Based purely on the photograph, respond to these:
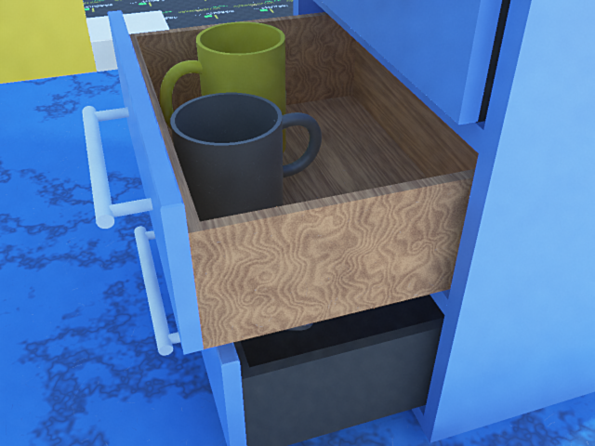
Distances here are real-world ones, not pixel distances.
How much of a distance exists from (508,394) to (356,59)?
345 millimetres

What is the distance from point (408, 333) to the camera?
442 millimetres

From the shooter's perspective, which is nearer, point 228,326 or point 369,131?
point 228,326

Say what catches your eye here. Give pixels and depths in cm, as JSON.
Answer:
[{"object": "mug", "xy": [241, 163], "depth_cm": 43.0}]

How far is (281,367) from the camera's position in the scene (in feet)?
1.369

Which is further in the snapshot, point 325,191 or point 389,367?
point 325,191

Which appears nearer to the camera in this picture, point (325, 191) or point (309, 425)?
point (309, 425)

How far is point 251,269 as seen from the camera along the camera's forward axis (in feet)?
1.165

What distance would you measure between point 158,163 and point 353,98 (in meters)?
0.347

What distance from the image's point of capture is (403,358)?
0.454 metres

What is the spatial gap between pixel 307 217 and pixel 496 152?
0.351 ft

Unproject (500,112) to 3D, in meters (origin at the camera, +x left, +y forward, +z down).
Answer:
(-0.104, 0.319, -0.056)

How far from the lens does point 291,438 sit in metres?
0.468

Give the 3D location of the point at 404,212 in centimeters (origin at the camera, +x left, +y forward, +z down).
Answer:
(-6.3, 36.7, -0.6)

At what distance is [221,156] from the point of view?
42.4 centimetres

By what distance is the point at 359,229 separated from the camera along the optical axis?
0.363 meters

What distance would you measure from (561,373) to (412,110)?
9.68 inches

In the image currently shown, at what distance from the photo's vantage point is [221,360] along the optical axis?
0.396 meters
